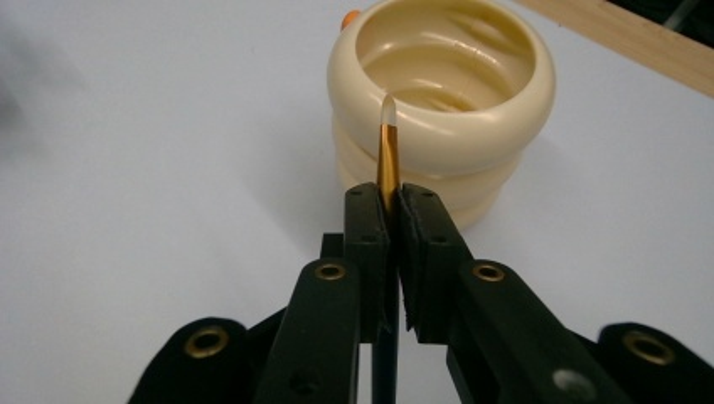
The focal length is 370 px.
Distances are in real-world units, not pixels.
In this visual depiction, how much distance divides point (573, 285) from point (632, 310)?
0.104 feet

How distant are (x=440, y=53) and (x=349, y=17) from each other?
0.059 metres

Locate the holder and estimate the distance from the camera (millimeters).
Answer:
[506, 108], 143 millimeters

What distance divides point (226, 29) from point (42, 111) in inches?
6.10

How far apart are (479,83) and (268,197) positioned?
148 mm

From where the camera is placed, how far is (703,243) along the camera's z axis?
217 millimetres

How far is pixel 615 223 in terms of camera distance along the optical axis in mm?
224

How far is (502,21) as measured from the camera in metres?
0.176

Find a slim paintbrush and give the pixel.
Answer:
(388, 155)

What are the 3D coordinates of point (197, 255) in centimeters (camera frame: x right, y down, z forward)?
(-9.6, 3.2, 22.1)

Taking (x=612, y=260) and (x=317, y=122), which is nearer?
(x=612, y=260)

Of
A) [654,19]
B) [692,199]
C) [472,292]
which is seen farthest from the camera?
[654,19]

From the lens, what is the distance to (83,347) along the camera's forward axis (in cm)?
19.7

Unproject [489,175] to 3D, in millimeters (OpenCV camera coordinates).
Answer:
(61, -12, 167)

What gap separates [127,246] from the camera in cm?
22.4

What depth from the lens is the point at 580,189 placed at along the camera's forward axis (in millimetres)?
236

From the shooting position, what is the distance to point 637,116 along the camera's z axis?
265 mm

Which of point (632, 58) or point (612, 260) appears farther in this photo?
point (632, 58)

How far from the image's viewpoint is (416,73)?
0.219 m
